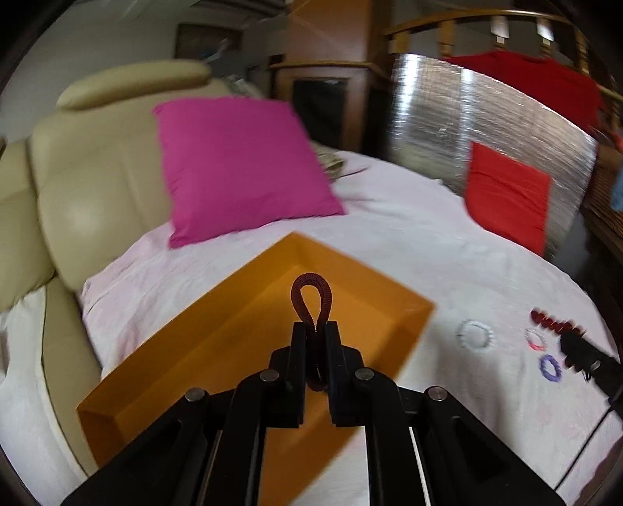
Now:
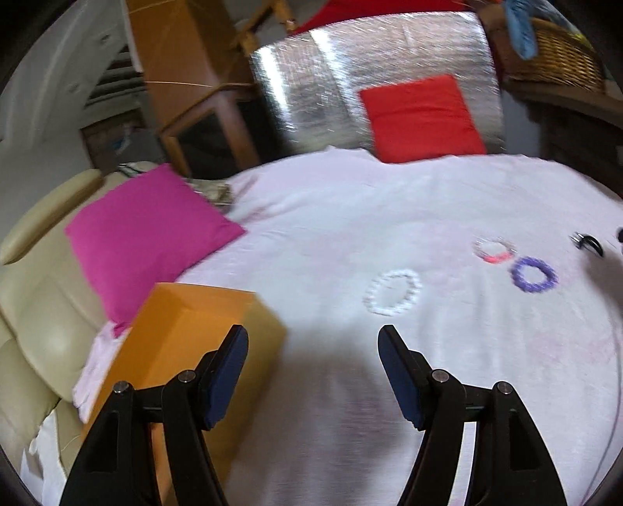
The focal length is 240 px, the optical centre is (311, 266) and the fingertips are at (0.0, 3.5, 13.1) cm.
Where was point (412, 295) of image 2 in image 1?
[488, 345]
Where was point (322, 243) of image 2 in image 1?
[428, 268]
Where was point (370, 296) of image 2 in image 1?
[462, 333]
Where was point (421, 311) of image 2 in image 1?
[491, 359]
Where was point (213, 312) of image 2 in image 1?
[343, 288]
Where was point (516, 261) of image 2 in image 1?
[544, 355]
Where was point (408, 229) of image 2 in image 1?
[489, 294]
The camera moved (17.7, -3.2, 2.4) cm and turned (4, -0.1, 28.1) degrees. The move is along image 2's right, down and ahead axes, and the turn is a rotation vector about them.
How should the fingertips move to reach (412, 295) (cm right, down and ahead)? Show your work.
Same point in image 1: (488, 345)
Lens distortion: too large to triangulate
Depth by eye ≈ 23.3 cm
Right of the camera ≈ 10.5 cm
Down from the camera ≈ 2.9 cm
Offset = (right, down, depth) - fingertips = (10.5, 2.9, 23.3) - (0.0, 3.5, 13.1) = (10.5, -0.6, 10.2) cm
Between the fingers? no
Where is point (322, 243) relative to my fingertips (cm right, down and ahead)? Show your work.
Same point in image 1: (428, 268)
Lens distortion: too large to triangulate
Depth by eye ≈ 37.3 cm
Right of the camera ≈ 1.8 cm
Down from the camera ≈ -3.7 cm
Offset = (right, down, depth) - fingertips = (1.8, -3.7, 37.3) - (0.0, 3.5, 13.1) = (1.8, -7.2, 24.2) cm
Between the fingers? no
